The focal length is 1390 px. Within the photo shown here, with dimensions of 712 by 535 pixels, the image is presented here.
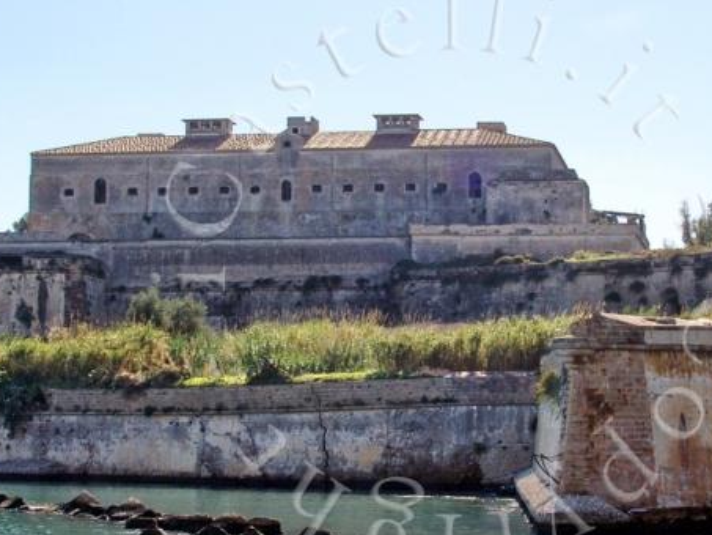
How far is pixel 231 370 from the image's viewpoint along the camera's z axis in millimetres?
31770

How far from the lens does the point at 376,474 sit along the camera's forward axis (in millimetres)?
28312

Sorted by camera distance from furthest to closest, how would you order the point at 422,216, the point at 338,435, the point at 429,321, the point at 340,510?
the point at 422,216 > the point at 429,321 > the point at 338,435 > the point at 340,510

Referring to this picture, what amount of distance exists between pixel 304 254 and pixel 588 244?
32.5ft

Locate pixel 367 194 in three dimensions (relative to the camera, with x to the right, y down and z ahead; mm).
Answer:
(411, -2692, 51441)

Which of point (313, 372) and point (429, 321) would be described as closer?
point (313, 372)

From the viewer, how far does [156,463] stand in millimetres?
30510

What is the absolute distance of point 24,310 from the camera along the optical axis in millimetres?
44996

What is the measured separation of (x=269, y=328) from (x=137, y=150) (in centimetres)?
2020

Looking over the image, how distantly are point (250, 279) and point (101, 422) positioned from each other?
16.7m

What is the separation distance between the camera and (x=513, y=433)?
27.6 metres

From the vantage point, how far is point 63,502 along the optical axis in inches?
1017

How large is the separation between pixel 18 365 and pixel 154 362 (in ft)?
12.0

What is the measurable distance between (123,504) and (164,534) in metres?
3.70

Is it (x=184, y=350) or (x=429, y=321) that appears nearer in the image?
(x=184, y=350)

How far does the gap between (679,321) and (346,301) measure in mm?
25795

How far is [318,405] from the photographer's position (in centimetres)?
2907

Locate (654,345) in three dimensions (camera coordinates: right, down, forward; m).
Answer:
(4.30, 1.12, 19.81)

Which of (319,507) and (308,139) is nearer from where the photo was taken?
(319,507)

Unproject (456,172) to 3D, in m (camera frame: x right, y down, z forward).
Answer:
(3.67, -3.47, 50.75)

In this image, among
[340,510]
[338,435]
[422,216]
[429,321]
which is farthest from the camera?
[422,216]

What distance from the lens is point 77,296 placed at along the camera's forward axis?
1814 inches

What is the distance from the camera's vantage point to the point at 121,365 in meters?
32.4
